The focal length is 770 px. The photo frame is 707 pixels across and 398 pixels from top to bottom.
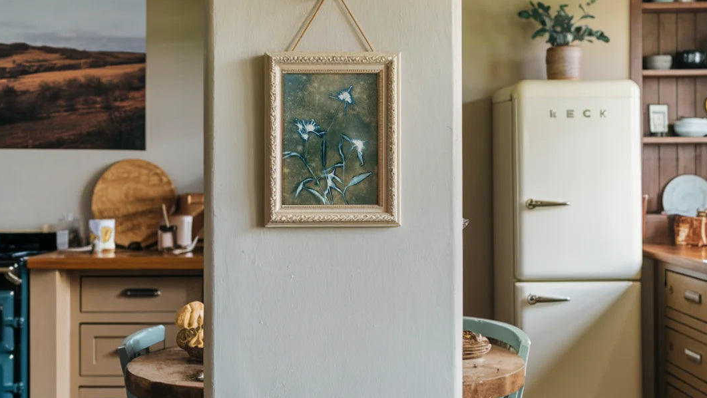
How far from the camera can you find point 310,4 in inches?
72.9

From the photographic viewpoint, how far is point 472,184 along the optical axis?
4.14 metres

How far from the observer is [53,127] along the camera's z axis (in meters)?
4.16

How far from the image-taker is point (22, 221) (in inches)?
164

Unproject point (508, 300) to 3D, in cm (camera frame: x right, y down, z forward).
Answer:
(77, 50, 384)

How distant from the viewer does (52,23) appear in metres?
4.15

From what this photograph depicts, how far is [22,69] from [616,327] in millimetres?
3358

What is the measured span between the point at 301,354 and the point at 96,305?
2.07 m

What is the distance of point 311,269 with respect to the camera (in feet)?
6.10

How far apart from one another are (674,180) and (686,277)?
0.85 metres

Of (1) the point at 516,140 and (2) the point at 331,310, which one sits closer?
(2) the point at 331,310

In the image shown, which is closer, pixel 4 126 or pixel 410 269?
pixel 410 269

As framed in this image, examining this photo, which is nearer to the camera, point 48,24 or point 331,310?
point 331,310

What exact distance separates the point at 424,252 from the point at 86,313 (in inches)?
89.7

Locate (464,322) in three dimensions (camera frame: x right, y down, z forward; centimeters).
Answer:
(42, 47, 294)

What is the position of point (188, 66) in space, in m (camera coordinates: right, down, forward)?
(-0.90, -0.72, 4.18)

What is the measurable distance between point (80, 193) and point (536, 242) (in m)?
2.42

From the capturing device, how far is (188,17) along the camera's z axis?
4.18 m

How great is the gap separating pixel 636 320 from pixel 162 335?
2265 mm

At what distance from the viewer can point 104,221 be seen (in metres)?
3.87

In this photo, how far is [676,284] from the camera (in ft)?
11.9
